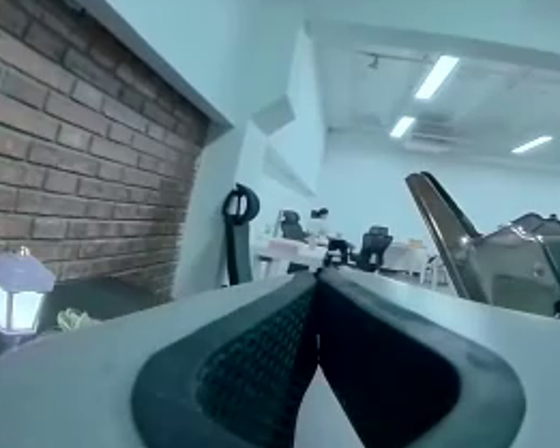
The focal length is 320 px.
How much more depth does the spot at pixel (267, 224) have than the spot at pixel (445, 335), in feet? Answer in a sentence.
Along the optical axis, the spot at pixel (267, 224) is offset behind the spot at pixel (445, 335) by 10.4 ft.
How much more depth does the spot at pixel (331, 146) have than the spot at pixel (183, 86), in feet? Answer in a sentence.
Along the optical axis, the spot at pixel (331, 146) is offset behind the spot at pixel (183, 86) by 13.3 ft.
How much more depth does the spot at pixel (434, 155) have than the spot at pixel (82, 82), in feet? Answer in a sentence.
Along the optical axis, the spot at pixel (434, 155) is offset behind the spot at pixel (82, 82) by 13.4 ft.
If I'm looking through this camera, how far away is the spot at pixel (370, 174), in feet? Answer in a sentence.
In camera coordinates, the spot at pixel (370, 174) has a depth of 16.4 ft.
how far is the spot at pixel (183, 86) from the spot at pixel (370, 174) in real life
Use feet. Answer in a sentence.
The spot at pixel (370, 174) and the spot at pixel (183, 86) sit about 14.3 ft from each other.
